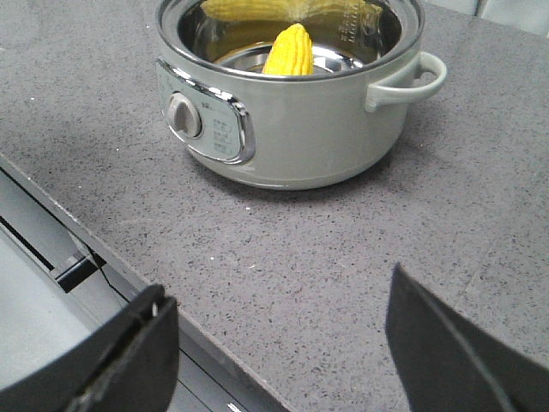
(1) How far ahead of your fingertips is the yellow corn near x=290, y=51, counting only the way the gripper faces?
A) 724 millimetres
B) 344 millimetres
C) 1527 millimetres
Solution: B
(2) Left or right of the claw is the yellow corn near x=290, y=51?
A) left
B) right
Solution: B
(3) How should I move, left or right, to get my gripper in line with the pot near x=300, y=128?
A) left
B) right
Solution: B
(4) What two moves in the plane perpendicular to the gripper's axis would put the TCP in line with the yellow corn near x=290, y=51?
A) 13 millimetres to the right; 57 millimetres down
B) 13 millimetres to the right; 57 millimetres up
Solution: B
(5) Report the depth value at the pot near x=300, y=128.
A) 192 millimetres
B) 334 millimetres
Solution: B
